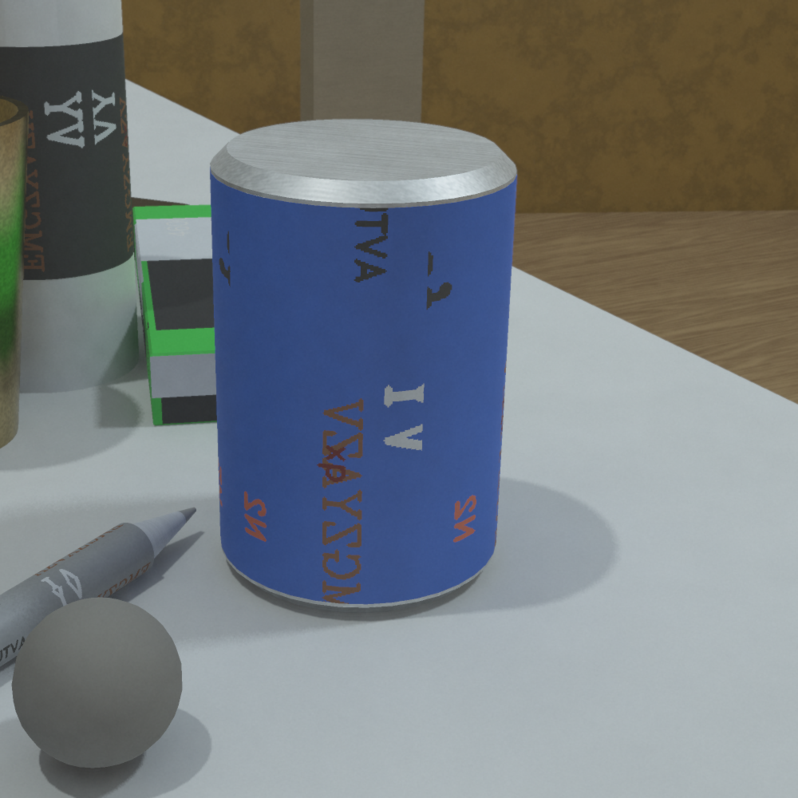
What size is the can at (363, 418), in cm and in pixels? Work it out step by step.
Actual size ≈ 12.6 cm
Edges: (363, 119), (363, 612)
Size in the image = 612 - 119 = 493 px
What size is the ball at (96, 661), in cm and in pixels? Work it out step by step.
Actual size ≈ 3.4 cm
Edges: (96, 598), (96, 767)
Size in the image = 767 - 598 = 169 px
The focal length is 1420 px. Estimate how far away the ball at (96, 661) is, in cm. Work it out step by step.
Distance = focal length × actual size / size in the image = 1420 × 3.4 / 169 = 28.6 cm
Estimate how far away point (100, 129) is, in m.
0.459
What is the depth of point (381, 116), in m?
2.854
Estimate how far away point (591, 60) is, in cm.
363.5
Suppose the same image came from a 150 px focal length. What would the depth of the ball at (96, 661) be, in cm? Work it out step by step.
Distance = focal length × actual size / size in the image = 150 × 3.4 / 169 = 3.0 cm
